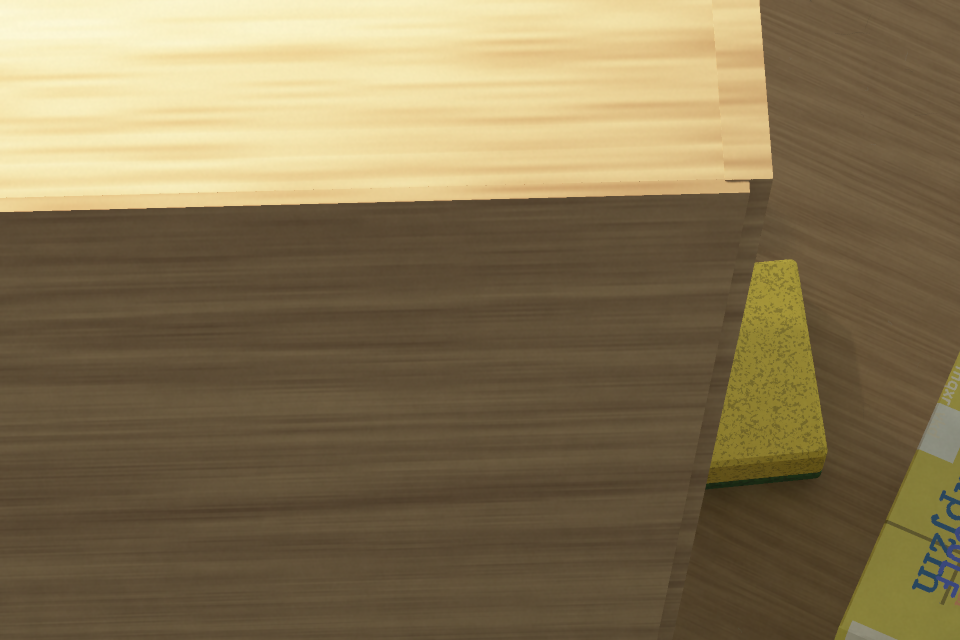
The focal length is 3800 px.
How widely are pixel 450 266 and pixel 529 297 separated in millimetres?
31

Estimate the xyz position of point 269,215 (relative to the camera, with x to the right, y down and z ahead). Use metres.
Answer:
(-0.054, -0.027, 0.977)

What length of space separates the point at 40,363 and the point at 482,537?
0.20 metres

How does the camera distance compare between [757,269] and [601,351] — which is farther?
[757,269]

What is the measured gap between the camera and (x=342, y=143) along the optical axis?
0.98 metres

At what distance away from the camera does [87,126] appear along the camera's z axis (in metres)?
0.98

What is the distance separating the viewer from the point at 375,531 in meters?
1.20

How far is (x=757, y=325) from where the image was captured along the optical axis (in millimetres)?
1555

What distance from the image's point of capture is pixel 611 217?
98.6cm

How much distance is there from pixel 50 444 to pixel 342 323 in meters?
0.12

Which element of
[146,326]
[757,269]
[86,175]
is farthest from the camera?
[757,269]

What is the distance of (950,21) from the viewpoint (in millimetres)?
1645

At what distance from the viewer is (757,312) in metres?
1.56

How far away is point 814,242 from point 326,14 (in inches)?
25.03

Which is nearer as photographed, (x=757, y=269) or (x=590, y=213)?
(x=590, y=213)

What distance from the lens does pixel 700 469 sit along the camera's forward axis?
45.91 inches

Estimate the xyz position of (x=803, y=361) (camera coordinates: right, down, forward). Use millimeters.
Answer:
(132, 17, 1550)

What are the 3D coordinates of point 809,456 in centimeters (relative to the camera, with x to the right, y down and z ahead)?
(13.3, 5.5, 153.5)

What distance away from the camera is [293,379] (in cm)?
107.8

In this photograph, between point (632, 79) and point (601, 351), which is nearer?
point (632, 79)

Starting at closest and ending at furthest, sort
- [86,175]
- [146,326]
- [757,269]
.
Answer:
[86,175], [146,326], [757,269]

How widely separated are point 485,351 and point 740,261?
8.4 centimetres
